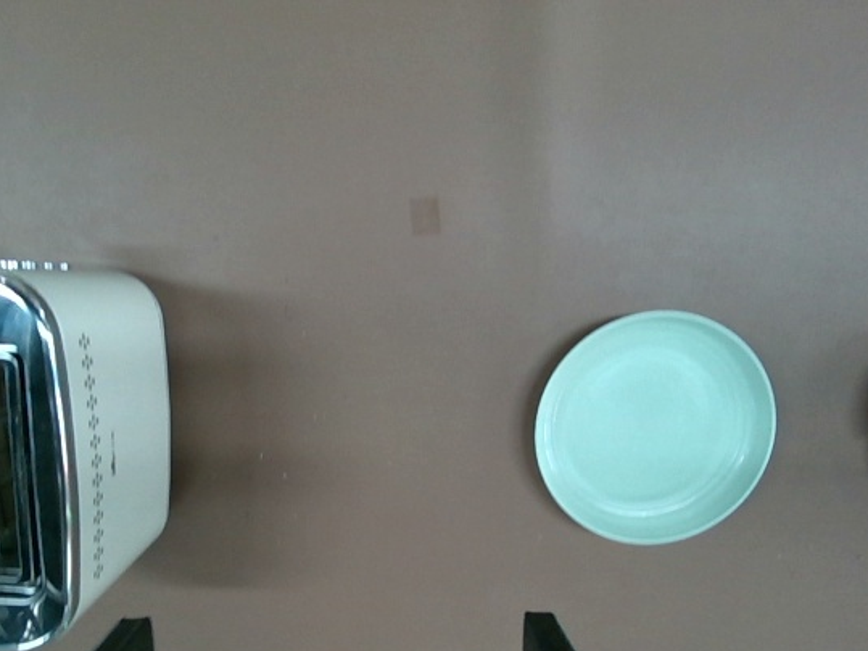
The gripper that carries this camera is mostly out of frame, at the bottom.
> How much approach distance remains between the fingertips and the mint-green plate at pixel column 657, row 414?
37.0 centimetres.
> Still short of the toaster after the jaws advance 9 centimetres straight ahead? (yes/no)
Yes.
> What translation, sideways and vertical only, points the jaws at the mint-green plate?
You'd go 24.5 centimetres to the right and 1.2 centimetres up.
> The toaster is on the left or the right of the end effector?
left
